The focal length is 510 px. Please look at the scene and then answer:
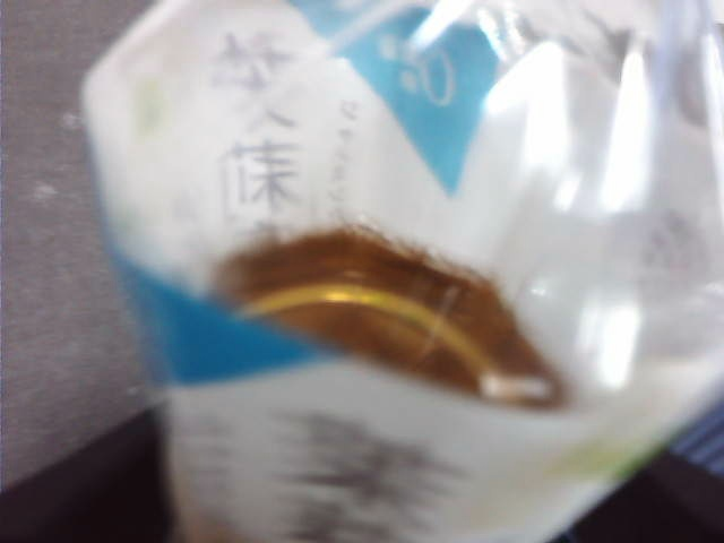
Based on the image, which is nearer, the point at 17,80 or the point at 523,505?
the point at 523,505

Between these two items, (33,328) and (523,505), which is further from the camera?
(33,328)

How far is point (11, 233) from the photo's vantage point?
26.1cm

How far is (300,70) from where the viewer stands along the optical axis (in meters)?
0.23

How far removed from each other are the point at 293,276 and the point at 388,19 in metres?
0.15

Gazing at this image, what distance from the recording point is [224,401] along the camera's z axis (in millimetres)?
94

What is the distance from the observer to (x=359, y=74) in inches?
9.51

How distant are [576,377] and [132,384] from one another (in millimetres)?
178

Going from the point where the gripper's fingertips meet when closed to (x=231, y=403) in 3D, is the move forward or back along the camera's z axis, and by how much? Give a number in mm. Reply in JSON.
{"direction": "back", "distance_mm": 32}

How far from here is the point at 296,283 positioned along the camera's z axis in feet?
0.61

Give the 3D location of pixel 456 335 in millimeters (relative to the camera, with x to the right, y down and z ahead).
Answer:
(30, 22, 180)

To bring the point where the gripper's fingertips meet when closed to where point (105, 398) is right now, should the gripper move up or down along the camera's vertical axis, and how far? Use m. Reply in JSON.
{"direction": "down", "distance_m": 0.022}

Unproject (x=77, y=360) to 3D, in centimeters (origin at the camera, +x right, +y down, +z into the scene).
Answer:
(-12.4, 3.7, 21.8)

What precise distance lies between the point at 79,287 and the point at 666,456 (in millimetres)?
247

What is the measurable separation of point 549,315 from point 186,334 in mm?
140

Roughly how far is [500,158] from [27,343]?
230 millimetres

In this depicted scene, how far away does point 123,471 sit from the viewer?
9.5cm

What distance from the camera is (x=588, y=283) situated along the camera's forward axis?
228 mm

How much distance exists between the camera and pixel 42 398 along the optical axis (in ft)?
0.67

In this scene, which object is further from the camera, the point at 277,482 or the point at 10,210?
the point at 10,210

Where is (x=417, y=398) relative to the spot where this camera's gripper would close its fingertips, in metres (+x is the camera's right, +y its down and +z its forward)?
(0.009, -0.002, -0.012)

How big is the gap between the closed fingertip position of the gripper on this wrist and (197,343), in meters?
0.07

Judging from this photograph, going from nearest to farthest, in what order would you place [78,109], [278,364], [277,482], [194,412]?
[194,412], [277,482], [278,364], [78,109]

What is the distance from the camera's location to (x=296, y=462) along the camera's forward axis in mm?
75

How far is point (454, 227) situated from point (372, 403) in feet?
0.45

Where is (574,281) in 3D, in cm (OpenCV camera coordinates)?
(9.0, 0.4, 22.7)

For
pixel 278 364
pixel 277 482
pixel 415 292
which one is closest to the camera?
pixel 277 482
